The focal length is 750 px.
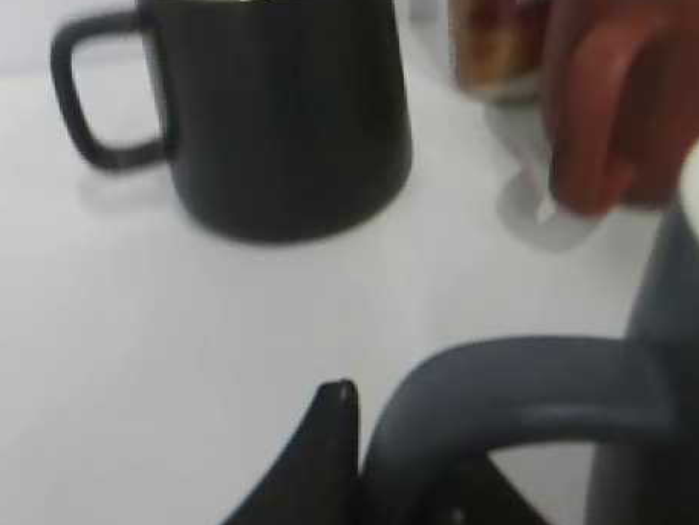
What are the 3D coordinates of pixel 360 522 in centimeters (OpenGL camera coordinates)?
(0.1, -3.1, -9.3)

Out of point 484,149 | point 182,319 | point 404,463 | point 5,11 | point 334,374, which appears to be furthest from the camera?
point 5,11

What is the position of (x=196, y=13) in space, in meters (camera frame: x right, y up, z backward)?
(-0.043, 0.071, -0.213)

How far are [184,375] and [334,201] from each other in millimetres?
75

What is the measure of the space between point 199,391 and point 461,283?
3.27 inches

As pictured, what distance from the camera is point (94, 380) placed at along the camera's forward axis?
215 millimetres

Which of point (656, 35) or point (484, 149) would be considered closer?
point (656, 35)

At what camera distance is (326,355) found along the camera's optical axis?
0.694ft

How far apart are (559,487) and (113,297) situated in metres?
0.15

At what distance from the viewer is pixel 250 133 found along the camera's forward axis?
0.760ft

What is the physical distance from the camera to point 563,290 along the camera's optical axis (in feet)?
0.73

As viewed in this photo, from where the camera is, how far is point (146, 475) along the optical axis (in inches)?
7.38

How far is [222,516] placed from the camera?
0.577 feet

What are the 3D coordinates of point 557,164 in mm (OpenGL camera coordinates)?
(62, 29, -222)

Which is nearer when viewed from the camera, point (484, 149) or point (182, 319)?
point (182, 319)

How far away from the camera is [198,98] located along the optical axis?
0.23 meters

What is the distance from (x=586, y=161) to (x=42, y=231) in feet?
0.63

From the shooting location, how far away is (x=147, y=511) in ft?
0.59

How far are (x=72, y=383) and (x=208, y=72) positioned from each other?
3.83 inches

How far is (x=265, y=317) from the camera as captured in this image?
22.7 centimetres

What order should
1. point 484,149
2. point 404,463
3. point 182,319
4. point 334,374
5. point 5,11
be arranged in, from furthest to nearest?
point 5,11 → point 484,149 → point 182,319 → point 334,374 → point 404,463

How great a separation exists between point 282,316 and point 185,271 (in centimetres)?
4.3

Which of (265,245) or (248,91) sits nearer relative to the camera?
(248,91)
